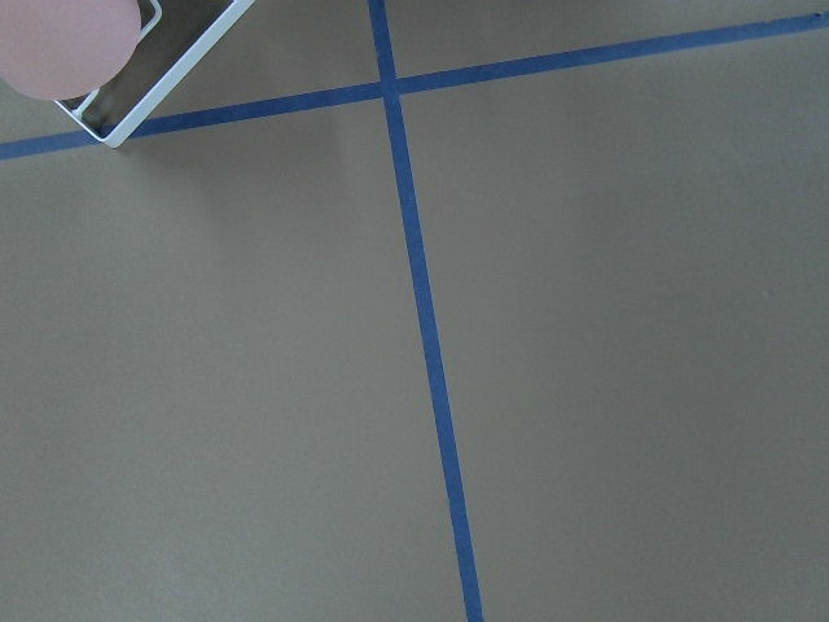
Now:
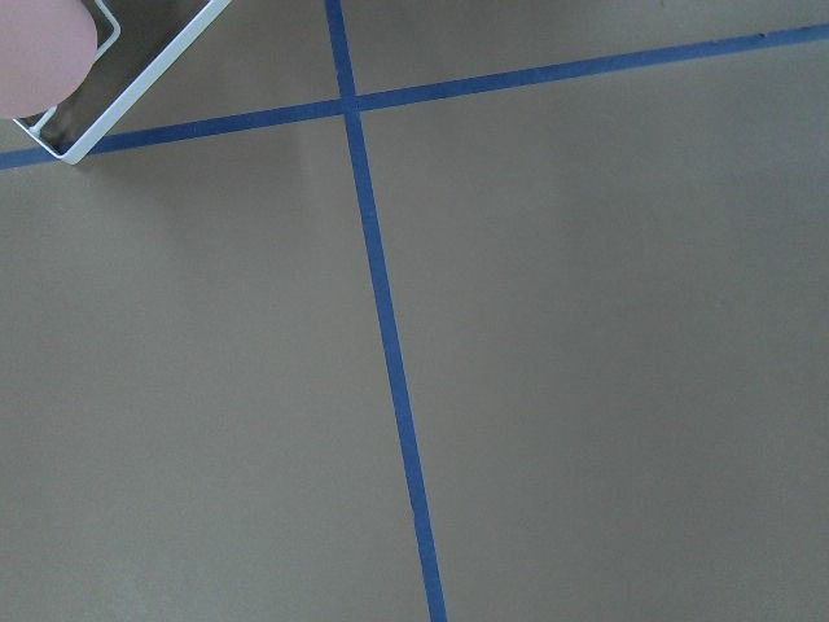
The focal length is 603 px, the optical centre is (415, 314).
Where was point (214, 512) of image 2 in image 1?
[250, 495]
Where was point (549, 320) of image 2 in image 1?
[591, 309]
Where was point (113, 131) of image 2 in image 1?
[154, 114]
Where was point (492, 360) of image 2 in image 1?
[531, 349]
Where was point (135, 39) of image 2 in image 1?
[177, 20]
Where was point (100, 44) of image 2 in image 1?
[143, 26]
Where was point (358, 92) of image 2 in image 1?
[398, 75]
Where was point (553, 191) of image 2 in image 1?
[597, 176]
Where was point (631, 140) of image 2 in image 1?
[678, 124]
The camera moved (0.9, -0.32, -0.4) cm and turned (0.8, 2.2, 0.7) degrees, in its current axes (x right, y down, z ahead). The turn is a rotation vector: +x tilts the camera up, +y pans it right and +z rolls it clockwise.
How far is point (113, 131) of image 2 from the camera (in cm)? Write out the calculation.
In image 1: (154, 114)
Lens distortion: small
Corrected for the turn = (154, 114) rotated by (-0.8, -2.2, -0.7) degrees = (125, 123)
Disparity in x = 125 − 113 = 12 px
Pixels from centre = 125 − 415 = -290 px
Depth = (focal length × move right − pixels from centre × move ahead) ÷ disparity = (603 × 0.9 − (-290) × (-0.4)) ÷ 12 = (542.7 − 116) ÷ 12 = 426.7 ÷ 12 = 35.6 cm
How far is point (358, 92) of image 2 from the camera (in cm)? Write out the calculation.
In image 1: (398, 75)
Lens distortion: small
Corrected for the turn = (398, 75) rotated by (-0.8, -2.2, -0.7) degrees = (372, 85)
Disparity in x = 372 − 358 = 14 px
Pixels from centre = 372 − 415 = -43 px
Depth = (focal length × move right − pixels from centre × move ahead) ÷ disparity = (603 × 0.9 − (-43) × (-0.4)) ÷ 14 = (542.7 − 17.2) ÷ 14 = 525.5 ÷ 14 = 37.5 cm
